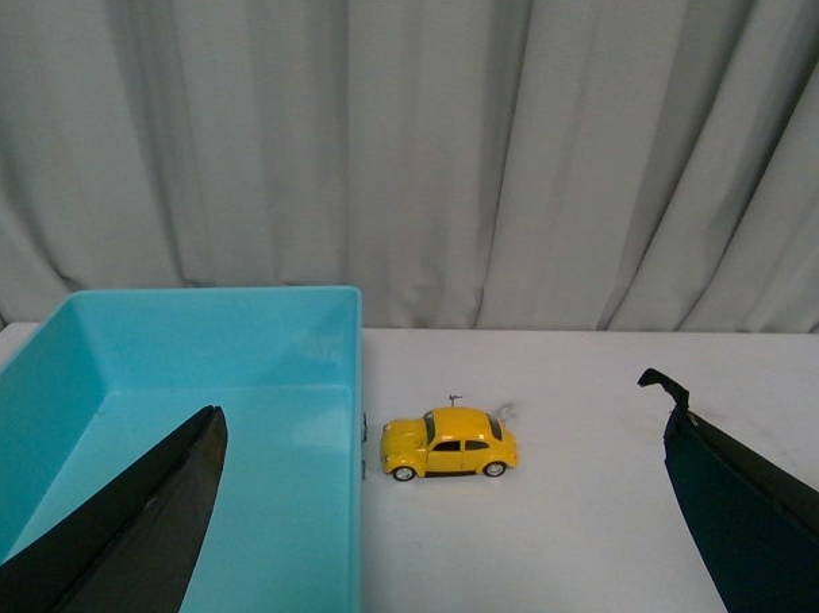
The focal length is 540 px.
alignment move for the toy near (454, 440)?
Right by 1.6 inches, then down by 8.6 inches.
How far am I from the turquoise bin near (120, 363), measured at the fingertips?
17.6 inches.
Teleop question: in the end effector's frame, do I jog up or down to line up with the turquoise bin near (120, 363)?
Down.
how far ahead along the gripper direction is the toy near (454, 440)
8.3 inches.
